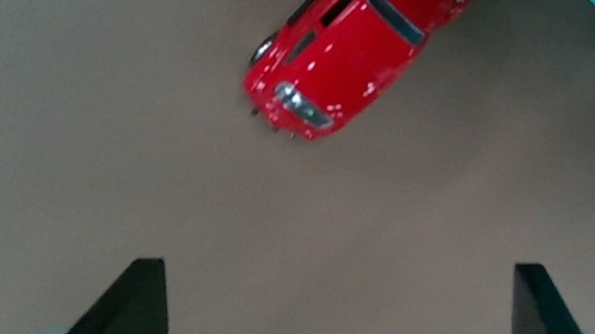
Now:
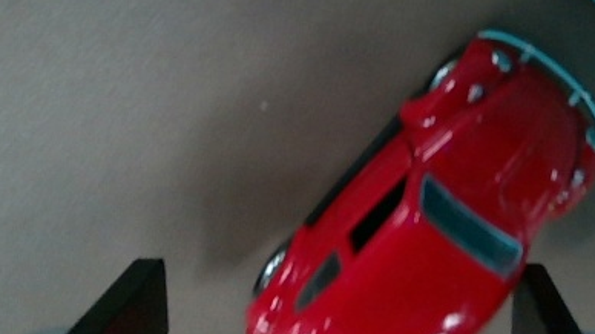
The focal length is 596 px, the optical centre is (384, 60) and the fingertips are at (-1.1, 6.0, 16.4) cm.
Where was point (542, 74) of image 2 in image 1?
out of view
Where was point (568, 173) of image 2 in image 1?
out of view
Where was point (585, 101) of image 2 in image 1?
out of view
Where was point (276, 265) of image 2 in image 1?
[266, 47]
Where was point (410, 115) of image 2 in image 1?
out of view
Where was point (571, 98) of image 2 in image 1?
out of view
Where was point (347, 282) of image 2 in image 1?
[320, 45]
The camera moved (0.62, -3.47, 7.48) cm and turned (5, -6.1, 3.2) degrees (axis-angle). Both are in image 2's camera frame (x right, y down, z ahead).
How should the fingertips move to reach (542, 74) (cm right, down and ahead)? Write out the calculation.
In image 1: out of view, so can't triangulate
Depth by eye ≈ 14.7 cm
Right of the camera = (x − centre x) × depth ÷ focal length = (542 − 384) × 14.7 ÷ 596 = 3.9 cm
Down from the camera = (y − centre y) × depth ÷ focal length = (74 − 60) × 14.7 ÷ 596 = 0.3 cm
Offset = (right, down, depth) − fingertips = (3.9, 0.3, 14.7) − (-1.1, 6.0, 16.4) = (5.0, -5.7, -1.7) cm
Between the fingers? no
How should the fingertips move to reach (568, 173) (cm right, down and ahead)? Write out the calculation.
In image 1: out of view, so can't triangulate
Depth by eye ≈ 14.4 cm
Right of the camera = (x − centre x) × depth ÷ focal length = (568 − 384) × 14.4 ÷ 596 = 4.4 cm
Down from the camera = (y − centre y) × depth ÷ focal length = (173 − 60) × 14.4 ÷ 596 = 2.7 cm
Offset = (right, down, depth) − fingertips = (4.4, 2.7, 14.4) − (-1.1, 6.0, 16.4) = (5.5, -3.3, -2.0) cm
Between the fingers? no
